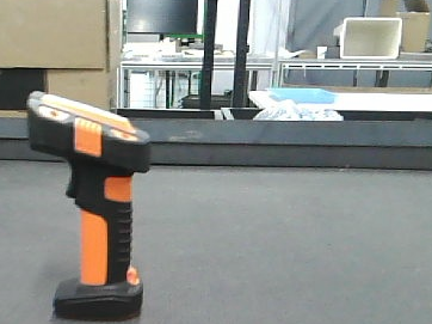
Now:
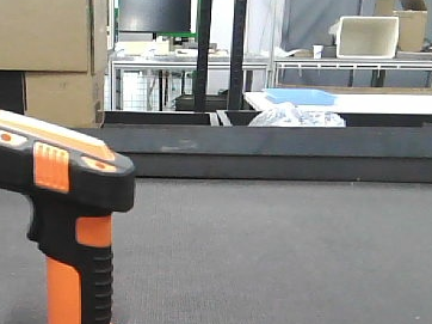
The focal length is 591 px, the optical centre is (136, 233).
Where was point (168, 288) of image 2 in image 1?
[176, 250]
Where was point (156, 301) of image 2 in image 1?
[166, 259]
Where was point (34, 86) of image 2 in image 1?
[55, 82]
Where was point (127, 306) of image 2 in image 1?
[139, 263]
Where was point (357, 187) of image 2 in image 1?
[346, 172]
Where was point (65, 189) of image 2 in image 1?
[97, 154]
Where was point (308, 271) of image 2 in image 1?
[296, 238]
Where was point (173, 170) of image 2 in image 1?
[180, 158]
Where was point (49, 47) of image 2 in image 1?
[69, 46]
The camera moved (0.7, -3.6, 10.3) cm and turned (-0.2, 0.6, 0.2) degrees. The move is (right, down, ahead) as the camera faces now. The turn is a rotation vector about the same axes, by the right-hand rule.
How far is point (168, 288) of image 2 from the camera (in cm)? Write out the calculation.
In image 1: (176, 250)
Lens distortion: small
Corrected for the turn = (176, 250) rotated by (0.2, -0.6, -0.2) degrees = (170, 248)
Parallax in y = 248 - 288 = -40 px
Pixels from centre = 248 - 233 = 15 px
Depth = (focal length * move down - pixels from centre * move ahead) / parallax = (591 * (-3.6) - 15 * 10.3) / (-40) = (-2127.6 - 154.5) / (-40) = -2282.1 / (-40) = 57.1 cm
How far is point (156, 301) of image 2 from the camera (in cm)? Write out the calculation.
In image 1: (166, 259)
Lens distortion: small
Corrected for the turn = (166, 259) rotated by (0.2, -0.6, -0.2) degrees = (160, 257)
Parallax in y = 257 - 301 = -44 px
Pixels from centre = 257 - 233 = 24 px
Depth = (focal length * move down - pixels from centre * move ahead) / parallax = (591 * (-3.6) - 24 * 10.3) / (-44) = (-2127.6 - 247.2) / (-44) = -2374.8 / (-44) = 54.0 cm
